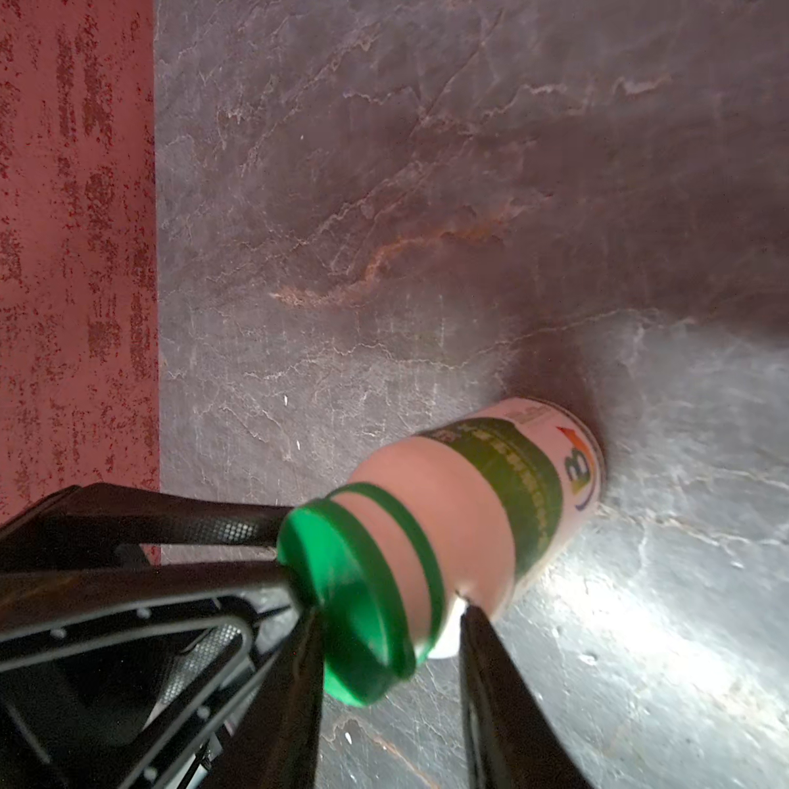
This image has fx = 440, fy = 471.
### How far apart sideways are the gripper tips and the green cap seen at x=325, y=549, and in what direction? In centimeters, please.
left by 1.2 cm

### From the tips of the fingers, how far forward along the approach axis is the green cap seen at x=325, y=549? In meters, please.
approximately 0.008 m

